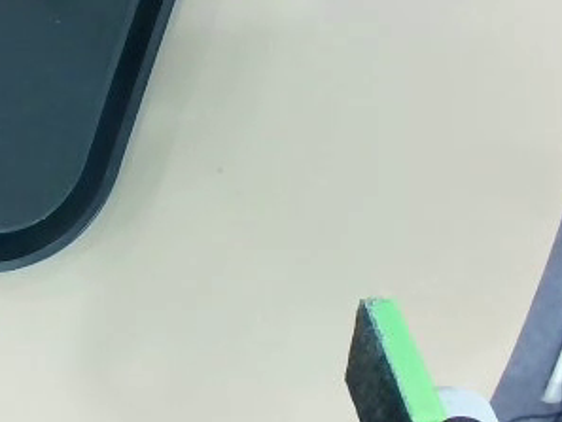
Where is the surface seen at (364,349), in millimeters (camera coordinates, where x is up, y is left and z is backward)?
(-28, -17, -136)

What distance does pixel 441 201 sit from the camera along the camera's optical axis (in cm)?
34.3

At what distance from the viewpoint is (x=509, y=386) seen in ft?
4.79

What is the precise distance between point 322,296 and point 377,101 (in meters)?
0.10

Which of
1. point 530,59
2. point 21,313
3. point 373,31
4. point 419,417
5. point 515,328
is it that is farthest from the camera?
point 515,328

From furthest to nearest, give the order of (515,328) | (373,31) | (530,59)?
(515,328) → (530,59) → (373,31)

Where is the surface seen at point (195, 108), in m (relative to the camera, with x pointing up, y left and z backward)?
(0.045, 0.038, -0.301)

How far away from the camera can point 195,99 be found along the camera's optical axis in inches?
11.82

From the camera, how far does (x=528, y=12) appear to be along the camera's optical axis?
0.34 meters

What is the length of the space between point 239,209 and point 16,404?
143 millimetres

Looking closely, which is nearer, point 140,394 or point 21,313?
point 21,313

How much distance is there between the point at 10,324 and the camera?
11.61 inches

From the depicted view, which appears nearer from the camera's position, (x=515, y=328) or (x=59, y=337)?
(x=59, y=337)

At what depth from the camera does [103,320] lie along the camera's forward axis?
30.7 cm

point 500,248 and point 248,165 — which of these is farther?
point 500,248

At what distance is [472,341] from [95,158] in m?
0.22

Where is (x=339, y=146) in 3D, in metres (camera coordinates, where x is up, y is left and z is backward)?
(0.030, -0.028, -0.322)

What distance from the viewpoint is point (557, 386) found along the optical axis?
1.46 metres

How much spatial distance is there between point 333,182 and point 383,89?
0.05 metres

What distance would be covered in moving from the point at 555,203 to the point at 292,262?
15.8 cm

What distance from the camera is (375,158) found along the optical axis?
0.33 metres

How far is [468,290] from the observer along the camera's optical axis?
0.36m

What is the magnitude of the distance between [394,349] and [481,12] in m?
0.25
